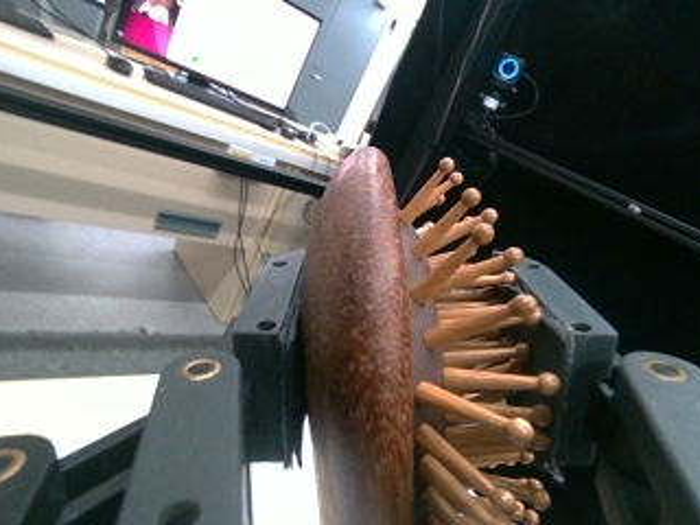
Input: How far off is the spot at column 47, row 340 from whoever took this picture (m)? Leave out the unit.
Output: 1.355
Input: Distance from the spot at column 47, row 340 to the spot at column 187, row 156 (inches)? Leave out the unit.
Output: 29.2
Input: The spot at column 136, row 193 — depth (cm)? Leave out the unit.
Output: 138.7
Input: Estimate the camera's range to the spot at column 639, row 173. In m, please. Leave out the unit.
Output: 1.120
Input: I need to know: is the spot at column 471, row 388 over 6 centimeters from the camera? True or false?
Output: true
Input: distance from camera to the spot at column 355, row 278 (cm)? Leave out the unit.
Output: 7.7
